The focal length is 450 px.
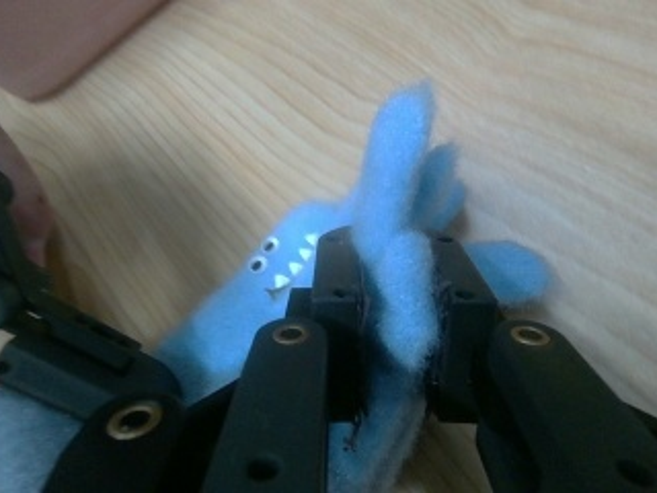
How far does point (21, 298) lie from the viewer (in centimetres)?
9.3

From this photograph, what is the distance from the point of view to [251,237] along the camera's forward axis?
0.155 m

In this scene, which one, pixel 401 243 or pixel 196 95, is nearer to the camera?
pixel 401 243

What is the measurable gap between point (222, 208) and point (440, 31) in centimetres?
10.7

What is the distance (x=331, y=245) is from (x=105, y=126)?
17.0cm

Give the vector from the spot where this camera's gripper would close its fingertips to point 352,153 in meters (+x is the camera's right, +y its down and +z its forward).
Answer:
(-0.003, -0.039, 0.045)

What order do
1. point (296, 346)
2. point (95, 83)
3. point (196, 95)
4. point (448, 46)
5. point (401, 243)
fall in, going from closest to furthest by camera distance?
point (296, 346) < point (401, 243) < point (448, 46) < point (196, 95) < point (95, 83)

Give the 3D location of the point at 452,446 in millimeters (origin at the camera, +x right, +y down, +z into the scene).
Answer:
(30, 48, 106)

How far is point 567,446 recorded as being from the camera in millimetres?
48

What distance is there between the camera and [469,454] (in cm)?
10.4

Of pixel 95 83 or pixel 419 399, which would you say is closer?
pixel 419 399

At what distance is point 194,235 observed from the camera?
0.165 meters

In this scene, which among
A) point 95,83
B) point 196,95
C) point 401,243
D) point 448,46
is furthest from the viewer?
point 95,83

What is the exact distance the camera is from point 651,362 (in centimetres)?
9.9

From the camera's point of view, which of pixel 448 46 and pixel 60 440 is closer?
pixel 60 440

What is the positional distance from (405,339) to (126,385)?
54 mm

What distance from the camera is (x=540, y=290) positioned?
0.102 metres

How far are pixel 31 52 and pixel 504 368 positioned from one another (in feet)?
0.871

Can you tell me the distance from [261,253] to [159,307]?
0.200 feet

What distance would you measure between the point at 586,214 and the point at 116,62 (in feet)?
0.781

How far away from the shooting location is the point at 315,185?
0.156 meters

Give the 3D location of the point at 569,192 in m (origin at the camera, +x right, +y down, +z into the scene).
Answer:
(0.068, -0.015, 0.124)

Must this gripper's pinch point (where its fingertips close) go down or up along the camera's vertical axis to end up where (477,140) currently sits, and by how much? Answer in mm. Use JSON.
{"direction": "up", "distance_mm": 40}

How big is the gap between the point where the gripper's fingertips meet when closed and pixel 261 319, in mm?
31

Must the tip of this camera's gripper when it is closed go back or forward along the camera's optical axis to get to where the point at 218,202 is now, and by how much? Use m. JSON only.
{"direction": "forward", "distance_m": 0.056}

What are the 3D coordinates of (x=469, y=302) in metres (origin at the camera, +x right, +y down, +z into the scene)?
(0.023, 0.009, 0.073)

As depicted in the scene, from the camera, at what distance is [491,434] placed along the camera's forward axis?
0.067m
